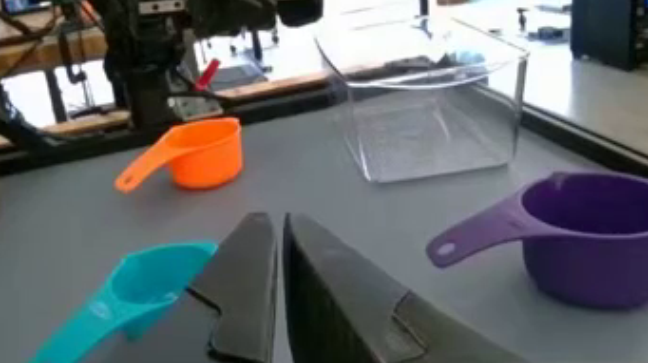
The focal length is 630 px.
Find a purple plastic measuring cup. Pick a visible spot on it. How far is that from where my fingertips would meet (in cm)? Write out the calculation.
Where the fingertips would meet: pixel (293, 255), depth ≈ 10.9 cm
Purple plastic measuring cup: pixel (610, 246), depth ≈ 34.5 cm
Forward = object depth - fingertip depth = 34.5 - 10.9 = 23.6 cm
Right of the fingertips ≈ 20.1 cm
Down from the fingertips ≈ 3.5 cm
Straight-line distance = √(forward² + right² + down²) = √(23.6² + 20.1² + 3.5²) = 31.2 cm
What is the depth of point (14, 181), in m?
0.73
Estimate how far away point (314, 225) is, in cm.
9.8
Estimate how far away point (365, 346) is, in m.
0.06
